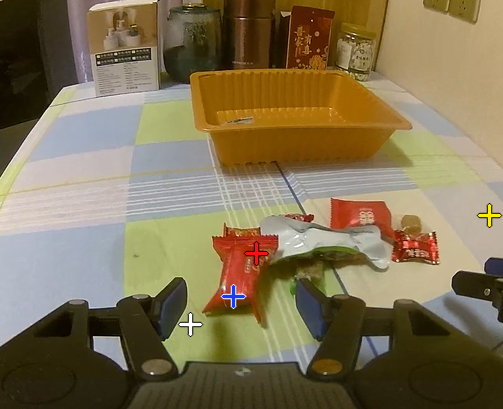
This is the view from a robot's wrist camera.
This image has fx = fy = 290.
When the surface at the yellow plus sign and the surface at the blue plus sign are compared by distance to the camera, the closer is the surface at the blue plus sign.
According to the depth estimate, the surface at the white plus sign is 0.194 meters from the camera.
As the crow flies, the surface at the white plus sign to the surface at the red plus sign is 0.071 meters.
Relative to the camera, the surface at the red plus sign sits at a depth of 0.210 meters.
